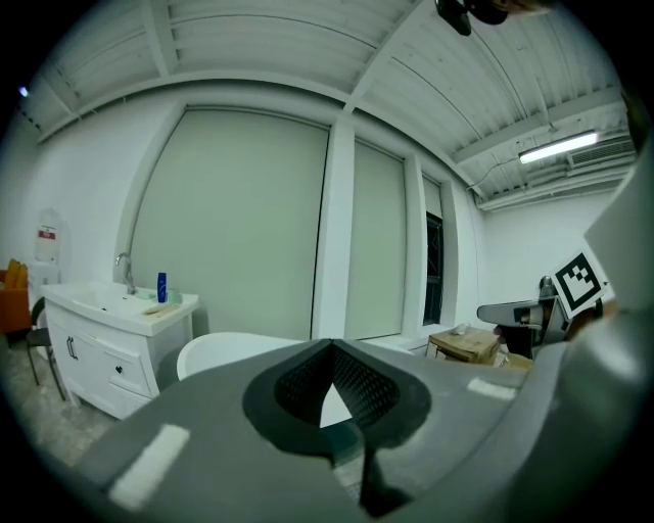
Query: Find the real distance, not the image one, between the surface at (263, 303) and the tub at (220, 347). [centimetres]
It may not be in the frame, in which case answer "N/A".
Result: 42.8 centimetres
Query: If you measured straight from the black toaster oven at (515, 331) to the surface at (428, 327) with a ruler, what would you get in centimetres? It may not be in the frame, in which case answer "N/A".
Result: N/A
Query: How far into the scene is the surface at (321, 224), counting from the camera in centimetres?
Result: 117.3 centimetres
